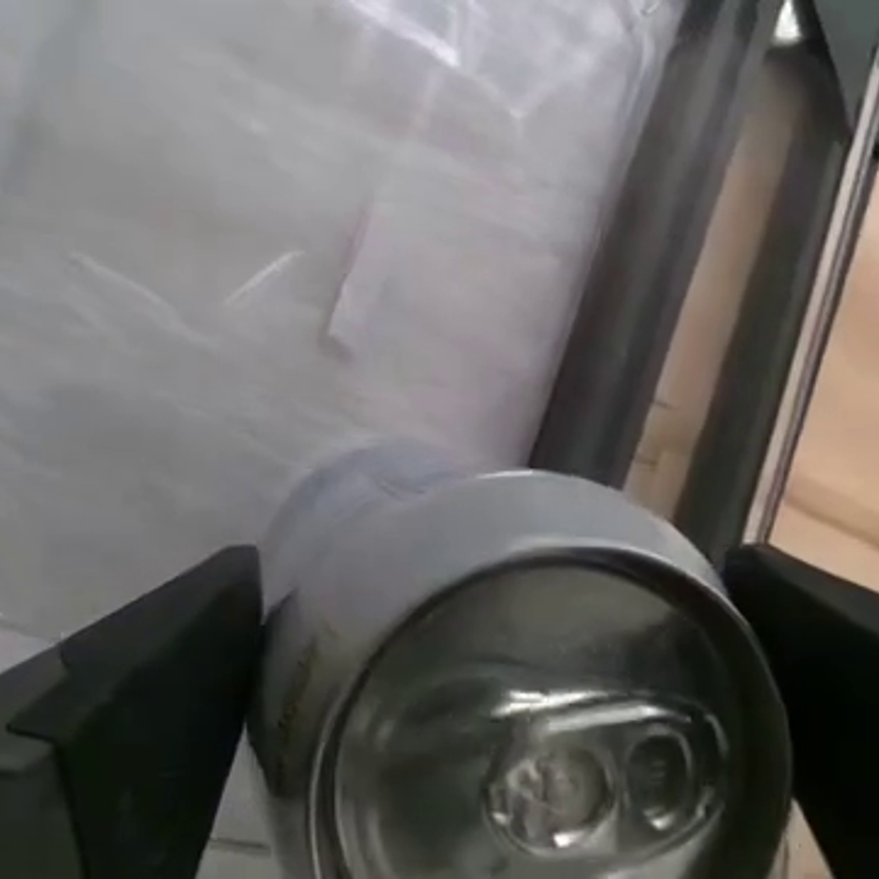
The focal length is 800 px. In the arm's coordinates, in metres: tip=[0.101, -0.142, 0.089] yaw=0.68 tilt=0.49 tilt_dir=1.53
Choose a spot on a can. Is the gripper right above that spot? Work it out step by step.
Can: pixel (518, 719)
Spot straight below the gripper: (501, 579)
Offset right in the image: about -0.008 m, after correcting for the viewing angle (in raw pixels, the point is right of the landing spot)
Offset up in the image: about -0.012 m
Image right, in the arm's axes = (cos(yaw), sin(yaw)) = (cos(0.68), sin(0.68)) = (0.778, 0.629)
Image up, in the arm's axes = (-sin(yaw), cos(yaw)) = (-0.629, 0.778)
Move = offset right * image right + offset up * image up = -0.008 * (0.778, 0.629) + (-0.012) * (-0.629, 0.778) = (0.001, -0.014) m
Target = tip + move = (0.101, -0.142) + (0.001, -0.014) = (0.102, -0.156) m
Distance to move = sqrt(0.001^2 + (-0.014)^2) = 0.014 m
Lined up (within 0.02 m)? 0.014 < 0.02, so yes
